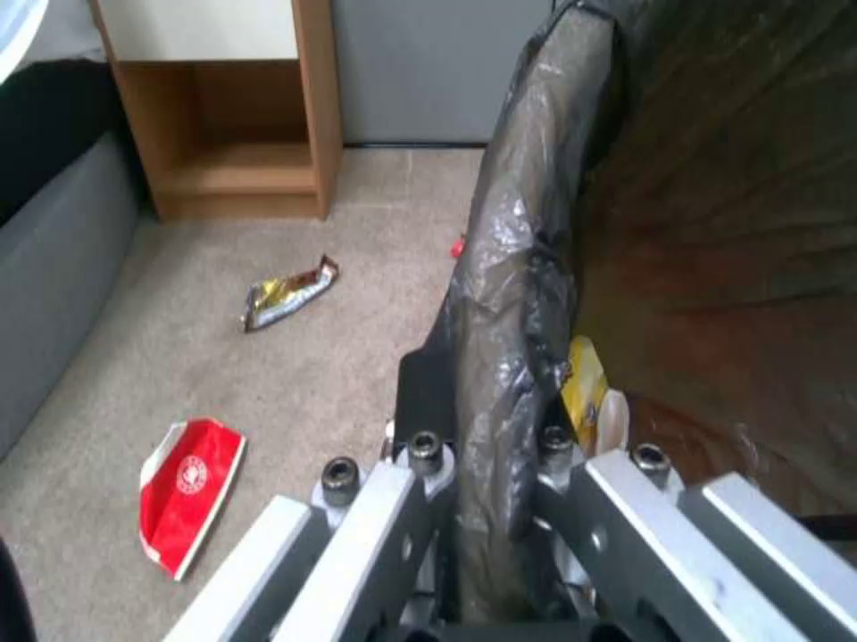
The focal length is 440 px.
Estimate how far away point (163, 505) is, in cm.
52.1
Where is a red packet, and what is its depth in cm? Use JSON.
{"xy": [186, 478], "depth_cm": 54.7}
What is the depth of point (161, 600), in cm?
49.8
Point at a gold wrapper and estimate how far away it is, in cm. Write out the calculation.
Pixel: (275, 300)
Endpoints: (245, 311), (338, 272)
Span in pixels = √((338 - 245)² + (311 - 272)²) = 101 px
Real span ≈ 18.4 cm
Depth = focal length × real span / span in pixels = 440 × 18.4 / 101 = 80.2 cm
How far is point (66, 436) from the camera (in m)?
0.635
